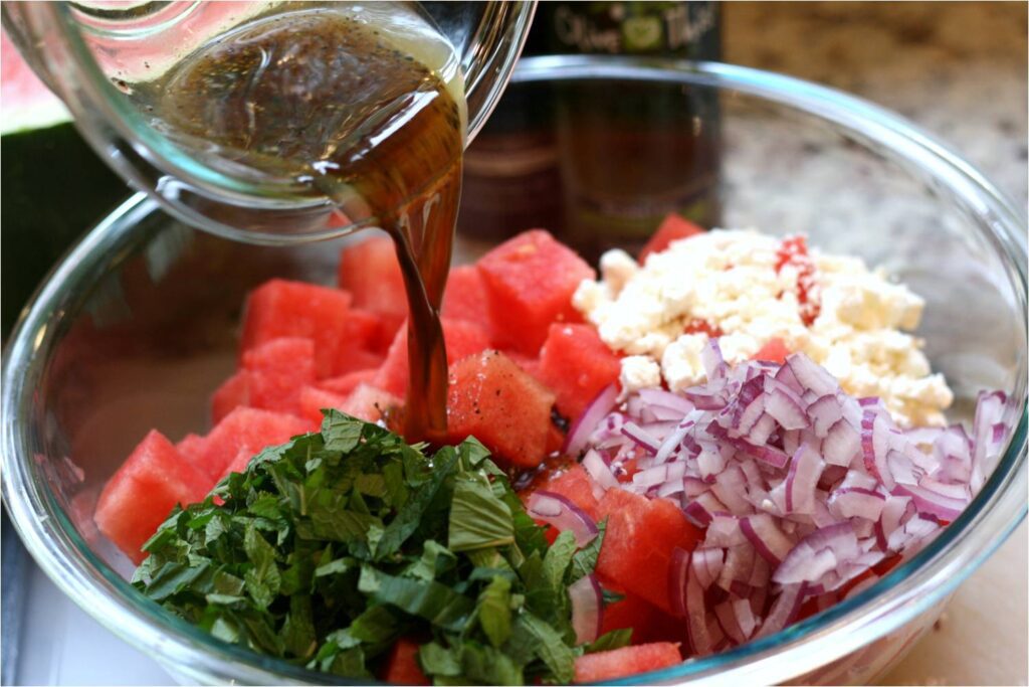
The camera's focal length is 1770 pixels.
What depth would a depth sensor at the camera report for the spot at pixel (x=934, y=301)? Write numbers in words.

fifty-three centimetres

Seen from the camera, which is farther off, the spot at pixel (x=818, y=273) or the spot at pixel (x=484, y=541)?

the spot at pixel (x=818, y=273)

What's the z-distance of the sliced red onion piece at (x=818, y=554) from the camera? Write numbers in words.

thirty-nine centimetres

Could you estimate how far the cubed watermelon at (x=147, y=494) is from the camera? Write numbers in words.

forty-five centimetres

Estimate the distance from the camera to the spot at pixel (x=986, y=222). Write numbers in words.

forty-eight centimetres

